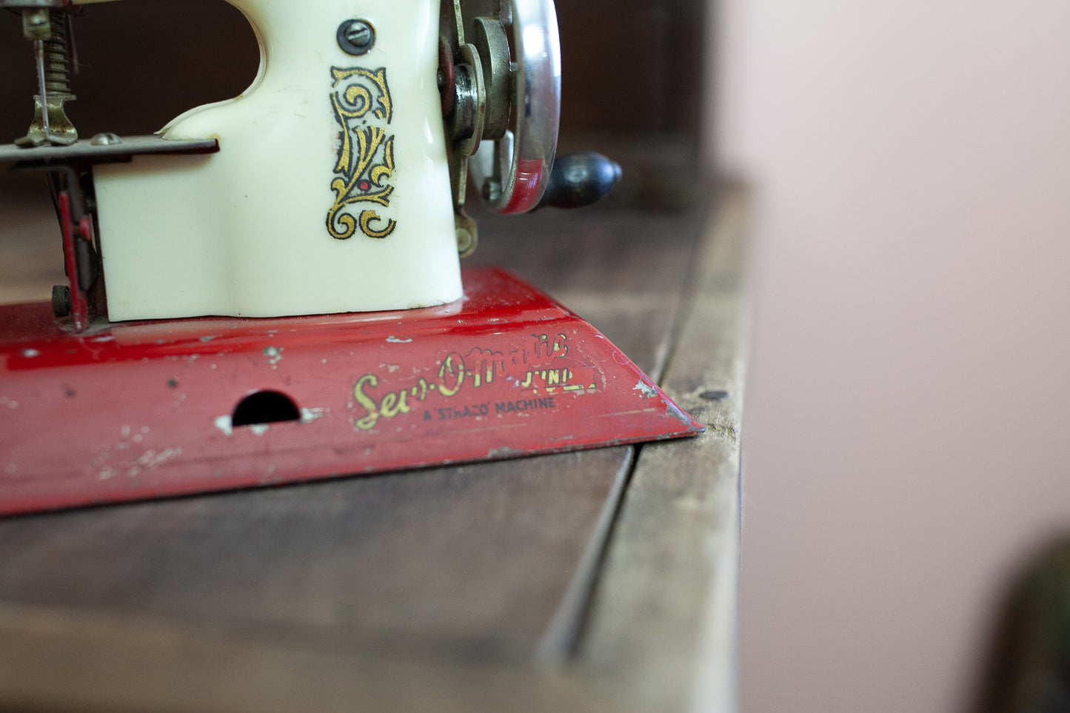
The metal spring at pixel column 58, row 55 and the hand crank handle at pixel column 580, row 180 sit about 10 centimeters from each other.
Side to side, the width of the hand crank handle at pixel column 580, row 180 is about 1 centimeter.
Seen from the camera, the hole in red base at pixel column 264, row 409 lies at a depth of 25 centimeters.
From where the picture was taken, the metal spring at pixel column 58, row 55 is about 25 centimeters away.
